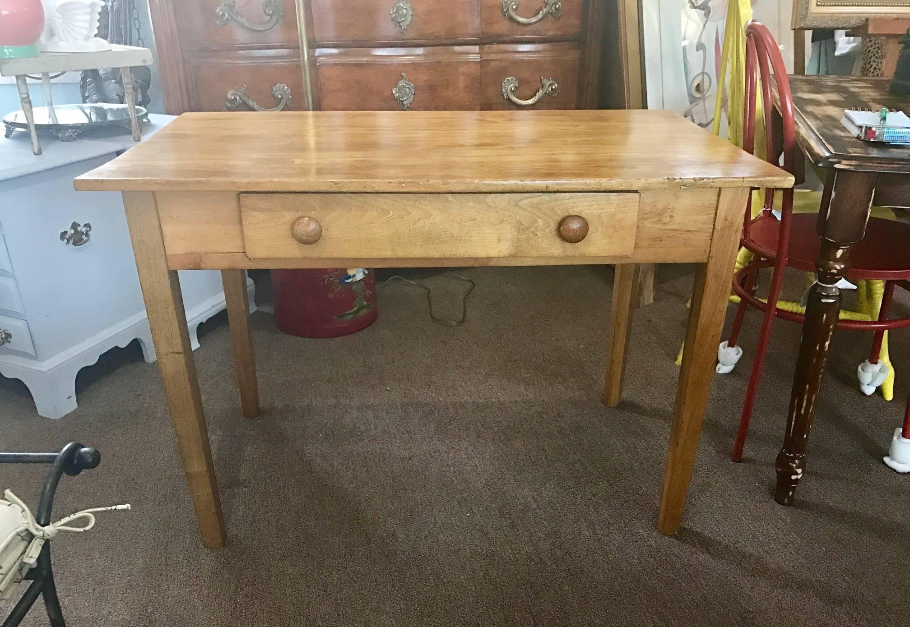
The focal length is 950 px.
**Can you tell if the table top at (436, 154) is more than 2 ft away from the camera?**
Yep

**What is the distance between the camera and the table drawer at (437, 226)? Tell me briefly.**
Looks like 4.8 ft.

**The wooden table at (430, 220) closer than the red painted bucket?**
Yep

**What's the depth of the table apron at (432, 229) in this frame? Tell me briefly.**
Somewhere near 4.8 ft.

**How far off is the tapered table leg at (175, 361) from whoever took this picture? Tell me briefly.**
5.1 ft, roughly.

**The table top at (436, 154) from the wooden table at (430, 220), distance? Answer in a sentence.**
That's roughly 0.5 ft.

**Check whether the distance from the camera to point (6, 359) is below 15 ft.**
Yep

**What's the distance from my viewpoint to point (213, 348)? Tell me briefly.**
Maybe 8.3 ft.

